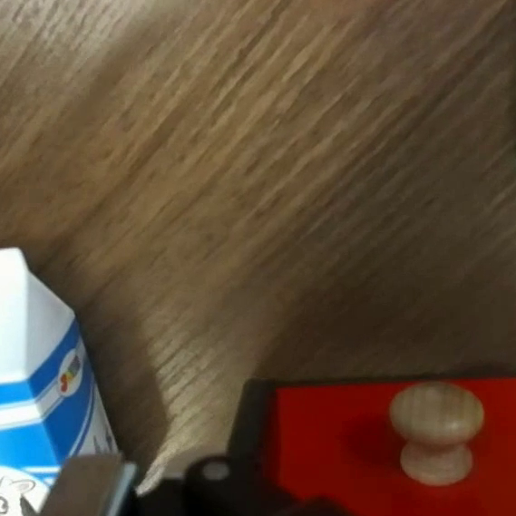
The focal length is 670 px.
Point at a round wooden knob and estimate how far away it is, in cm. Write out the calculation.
Pixel: (434, 409)
Endpoints: (436, 382), (436, 484)
Apparent size = 484 − 382 = 102 px
Physical size ≈ 2.7 cm
Depth = focal length × physical size / apparent size = 670 × 2.7 / 102 = 17.7 cm
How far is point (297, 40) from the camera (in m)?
0.176
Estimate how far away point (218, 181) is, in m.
0.194
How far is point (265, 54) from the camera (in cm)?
17.8
